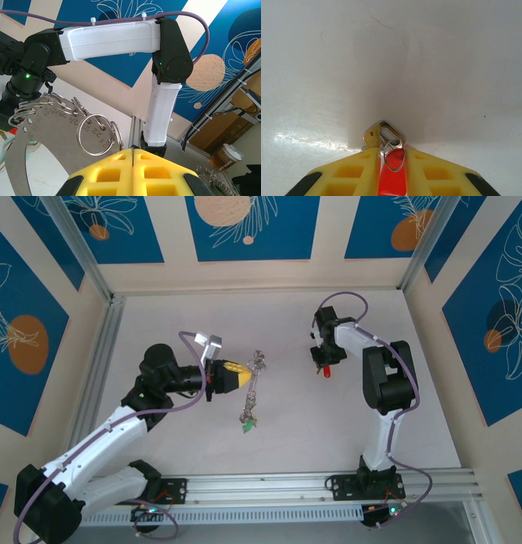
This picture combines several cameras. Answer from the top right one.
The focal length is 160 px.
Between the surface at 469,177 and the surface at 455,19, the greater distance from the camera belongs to the surface at 455,19.
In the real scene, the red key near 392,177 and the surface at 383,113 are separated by 4.1 cm, point to point.
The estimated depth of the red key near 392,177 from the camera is 10.0 cm.
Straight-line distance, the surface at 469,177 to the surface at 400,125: 4.8 cm.
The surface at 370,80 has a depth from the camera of 9.1 cm.
